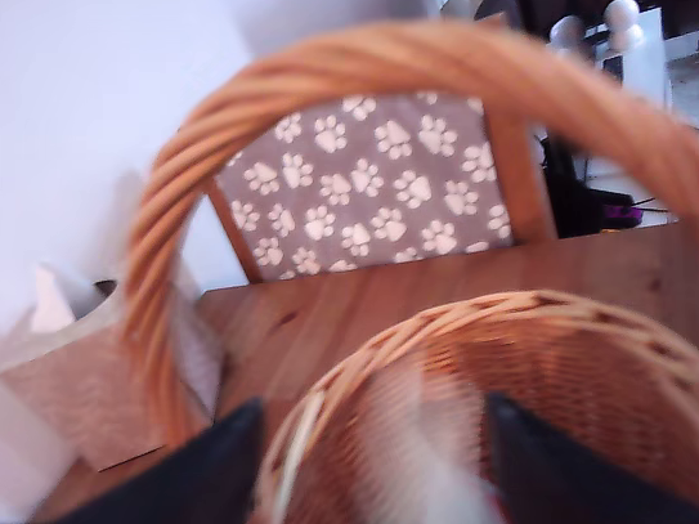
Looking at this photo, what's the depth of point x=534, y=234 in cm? 47.3 cm
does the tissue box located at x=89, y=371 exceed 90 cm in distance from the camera no
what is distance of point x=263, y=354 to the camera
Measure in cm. 50.8 cm
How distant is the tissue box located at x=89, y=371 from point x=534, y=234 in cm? 35.8 cm
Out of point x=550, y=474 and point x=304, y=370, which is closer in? point x=550, y=474
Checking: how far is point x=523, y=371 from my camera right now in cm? 27.5 cm
